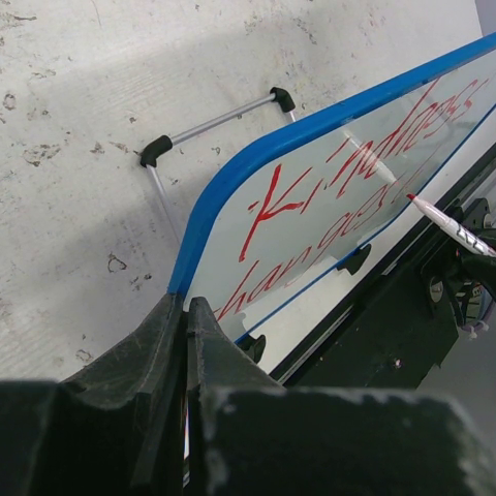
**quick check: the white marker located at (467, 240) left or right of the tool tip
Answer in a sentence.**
In the photo, the white marker located at (467, 240) is found to the right of the gripper.

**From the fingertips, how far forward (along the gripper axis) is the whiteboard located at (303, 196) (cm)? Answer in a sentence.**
The whiteboard located at (303, 196) lies ahead of the gripper tips, along the gripper axis, by 3.8 cm.

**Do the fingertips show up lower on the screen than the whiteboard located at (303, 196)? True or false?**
True.

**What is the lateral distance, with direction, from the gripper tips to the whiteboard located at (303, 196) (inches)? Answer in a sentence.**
The off-center distance of the whiteboard located at (303, 196) from the gripper centerline is 1.6 in right.

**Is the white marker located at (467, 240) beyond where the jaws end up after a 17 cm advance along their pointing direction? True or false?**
false

